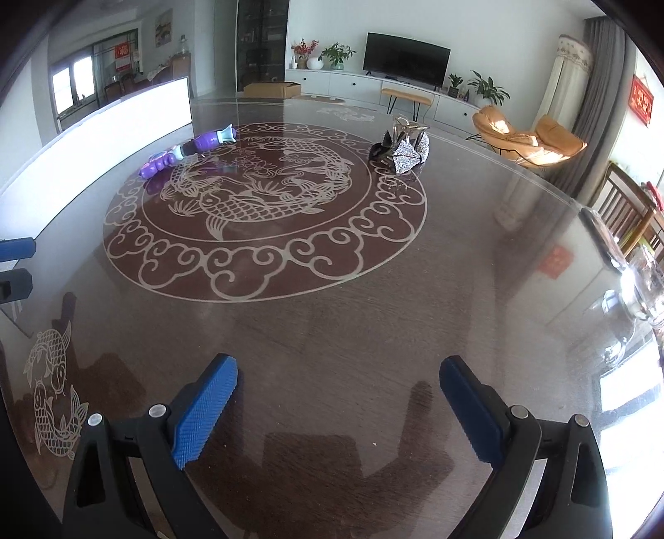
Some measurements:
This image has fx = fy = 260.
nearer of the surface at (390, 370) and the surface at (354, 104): The surface at (390, 370).
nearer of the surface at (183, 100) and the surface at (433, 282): The surface at (433, 282).
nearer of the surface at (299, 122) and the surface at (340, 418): The surface at (340, 418).
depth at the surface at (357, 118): 38 centimeters.
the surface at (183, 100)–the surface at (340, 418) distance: 53 centimeters.
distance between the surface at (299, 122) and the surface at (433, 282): 34 centimeters.
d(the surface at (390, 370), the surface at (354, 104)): 293 centimeters.
